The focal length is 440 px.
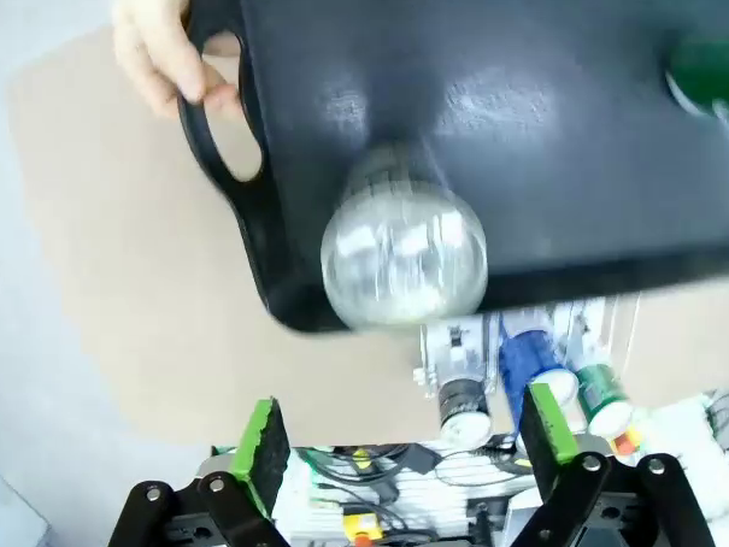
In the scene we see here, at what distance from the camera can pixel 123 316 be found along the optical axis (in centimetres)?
52.5

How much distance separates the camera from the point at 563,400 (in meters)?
0.357

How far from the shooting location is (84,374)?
1753mm

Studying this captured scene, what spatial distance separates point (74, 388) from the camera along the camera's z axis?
1.808m

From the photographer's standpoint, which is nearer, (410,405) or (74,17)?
(410,405)

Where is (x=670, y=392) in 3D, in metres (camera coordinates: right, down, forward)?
(0.457, 0.175, 0.522)

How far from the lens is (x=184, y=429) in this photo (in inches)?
24.01

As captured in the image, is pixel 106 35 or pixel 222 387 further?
pixel 222 387

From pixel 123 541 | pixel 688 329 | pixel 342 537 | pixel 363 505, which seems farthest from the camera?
pixel 342 537

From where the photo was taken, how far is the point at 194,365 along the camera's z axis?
0.549m

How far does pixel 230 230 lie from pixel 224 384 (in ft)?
0.741

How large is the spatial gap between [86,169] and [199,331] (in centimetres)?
24.9

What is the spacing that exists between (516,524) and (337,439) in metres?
0.511

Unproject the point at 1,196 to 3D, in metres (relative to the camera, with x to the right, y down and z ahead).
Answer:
(-1.554, -0.337, 1.387)

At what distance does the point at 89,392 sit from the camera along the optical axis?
5.918ft

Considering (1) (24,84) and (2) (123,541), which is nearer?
(2) (123,541)

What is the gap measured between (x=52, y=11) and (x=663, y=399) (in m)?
1.710

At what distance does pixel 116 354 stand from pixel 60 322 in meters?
1.486

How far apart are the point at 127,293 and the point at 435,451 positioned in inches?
24.26

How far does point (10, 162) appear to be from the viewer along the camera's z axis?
1.321m

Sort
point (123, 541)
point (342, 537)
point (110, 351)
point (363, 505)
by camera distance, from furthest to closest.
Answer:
point (342, 537) → point (363, 505) → point (110, 351) → point (123, 541)

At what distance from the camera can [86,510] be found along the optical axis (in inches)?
93.26

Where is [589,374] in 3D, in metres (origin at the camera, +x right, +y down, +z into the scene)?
(0.234, 0.104, 0.405)
